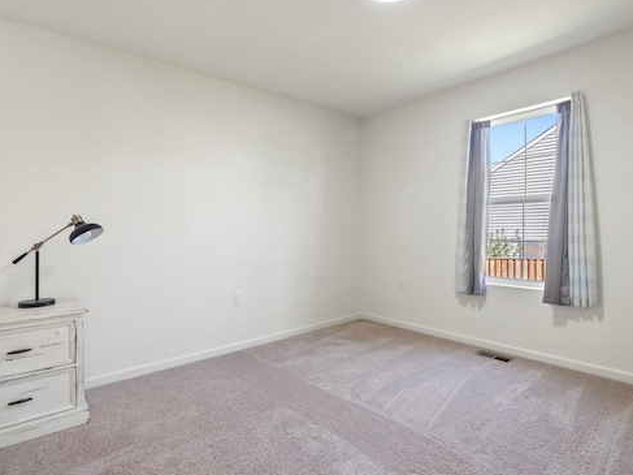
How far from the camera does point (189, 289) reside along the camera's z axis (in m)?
3.27

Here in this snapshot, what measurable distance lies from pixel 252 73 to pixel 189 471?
303cm

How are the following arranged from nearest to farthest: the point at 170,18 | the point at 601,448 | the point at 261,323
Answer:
the point at 601,448 < the point at 170,18 < the point at 261,323

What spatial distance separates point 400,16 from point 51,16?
2.28m

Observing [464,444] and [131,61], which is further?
[131,61]

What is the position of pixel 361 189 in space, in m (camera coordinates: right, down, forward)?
(0.59, -0.61, 4.71)

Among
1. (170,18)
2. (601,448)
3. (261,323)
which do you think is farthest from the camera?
(261,323)

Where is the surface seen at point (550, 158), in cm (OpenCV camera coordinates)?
(204, -69, 314)

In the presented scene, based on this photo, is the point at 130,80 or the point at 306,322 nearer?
the point at 130,80

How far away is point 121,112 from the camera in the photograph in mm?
2929

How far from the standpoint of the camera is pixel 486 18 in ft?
8.04

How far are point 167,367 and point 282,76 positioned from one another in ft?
9.00

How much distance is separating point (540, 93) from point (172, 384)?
3.81 metres

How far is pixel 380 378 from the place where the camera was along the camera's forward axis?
2836mm

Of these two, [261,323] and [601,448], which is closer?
[601,448]

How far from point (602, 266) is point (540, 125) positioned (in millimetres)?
1326

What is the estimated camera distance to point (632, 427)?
205 centimetres

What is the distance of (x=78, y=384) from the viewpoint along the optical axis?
2258 mm

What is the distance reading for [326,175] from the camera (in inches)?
171

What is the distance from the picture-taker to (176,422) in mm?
2245

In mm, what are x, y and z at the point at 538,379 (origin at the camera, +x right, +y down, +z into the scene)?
(1705, 1086, 2744)

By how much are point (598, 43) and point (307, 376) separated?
11.1ft

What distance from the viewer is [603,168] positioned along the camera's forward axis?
274 centimetres
